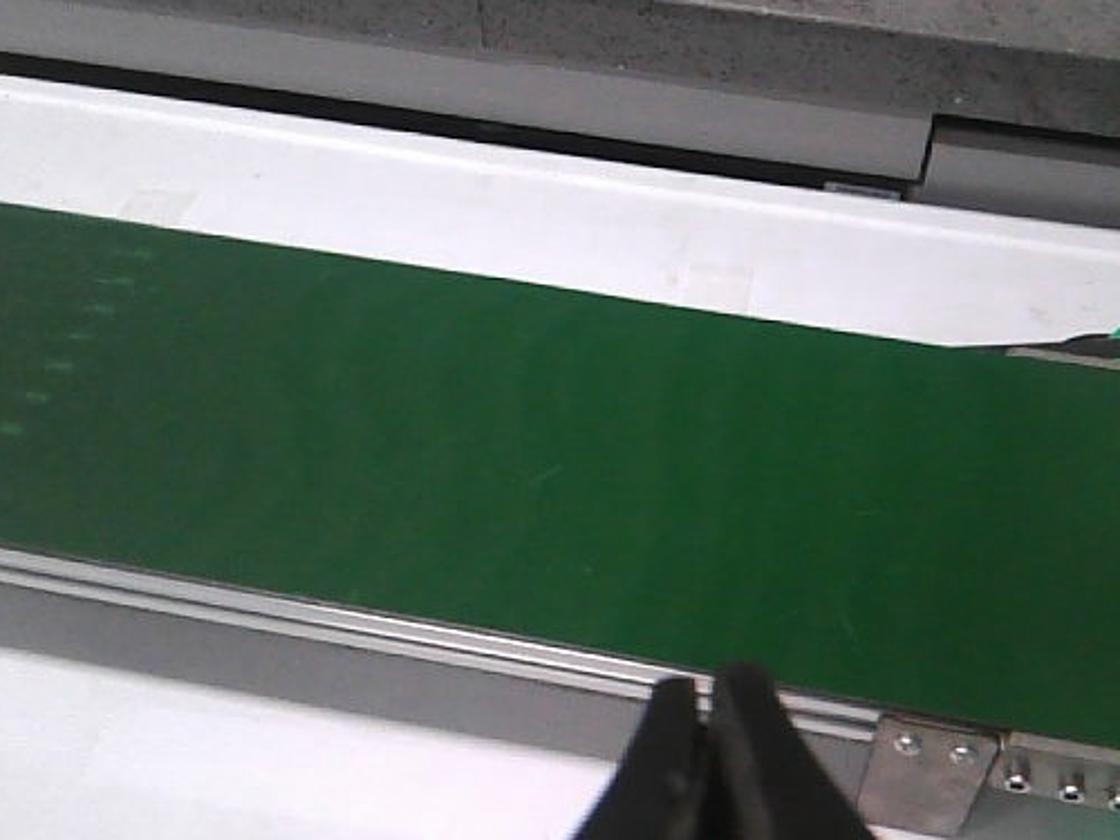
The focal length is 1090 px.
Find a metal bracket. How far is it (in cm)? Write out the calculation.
Location: (928, 767)
Opposite edges: (867, 764), (981, 787)
Size in pixels = sqrt((981 - 867)^2 + (787 - 764)^2) = 116 px
True size: about 3.4 cm
Depth = focal length * true size / size in pixels = 1090 * 3.4 / 116 = 31.9 cm
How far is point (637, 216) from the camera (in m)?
0.54
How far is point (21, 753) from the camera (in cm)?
36.5
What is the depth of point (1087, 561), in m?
0.34
